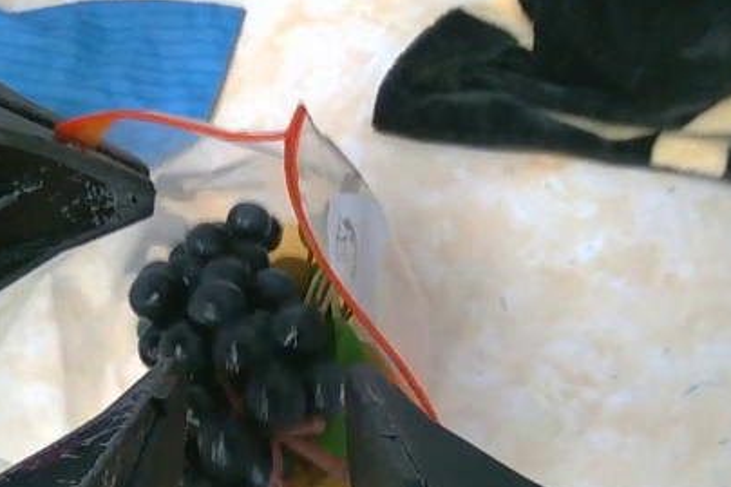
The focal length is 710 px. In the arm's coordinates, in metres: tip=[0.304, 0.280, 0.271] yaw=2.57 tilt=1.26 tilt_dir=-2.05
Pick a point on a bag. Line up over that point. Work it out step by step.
Bag: at (33, 362)
Spot straight below the gripper: (328, 420)
Offset right in the picture ≈ -0.237 m
Offset up in the picture ≈ 0.083 m
Picture right, in the arm's axes = (cos(yaw), sin(yaw)) = (cos(2.57), sin(2.57)) = (-0.841, 0.541)
Picture up, in the arm's axes = (-sin(yaw), cos(yaw)) = (-0.541, -0.841)
Move = offset right · picture right + offset up · picture up = -0.237 · (-0.841, 0.541) + 0.083 · (-0.541, -0.841) = (0.154, -0.198) m
Target = tip + move = (0.304, 0.280) + (0.154, -0.198) = (0.458, 0.082) m
Distance to move = √(0.154² + (-0.198)²) = 0.251 m
Lined up before the move (within 0.02 m)? 0.251 ≥ 0.02, so no
